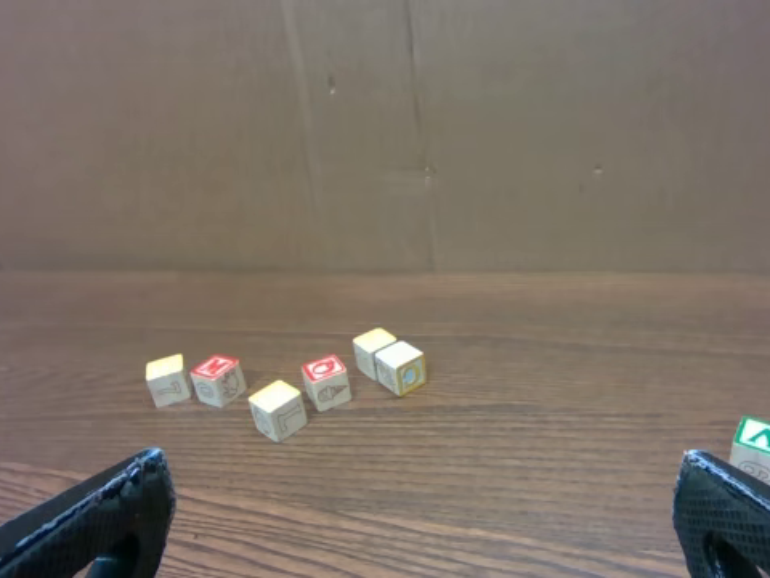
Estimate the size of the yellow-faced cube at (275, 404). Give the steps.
Actual size ≈ 4.1 cm
Opposite edges: (266, 386), (290, 433)
Size in the image = √((290 - 266)² + (433 - 386)²) = 53 px
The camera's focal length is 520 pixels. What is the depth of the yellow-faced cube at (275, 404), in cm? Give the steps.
Depth = focal length × actual size / size in the image = 520 × 4.1 / 53 = 40.2 cm
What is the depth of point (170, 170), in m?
0.71
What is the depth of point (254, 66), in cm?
61.2
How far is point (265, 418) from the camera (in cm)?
38.9
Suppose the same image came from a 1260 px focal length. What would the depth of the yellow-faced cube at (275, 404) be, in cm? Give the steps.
Depth = focal length × actual size / size in the image = 1260 × 4.1 / 53 = 97.5 cm
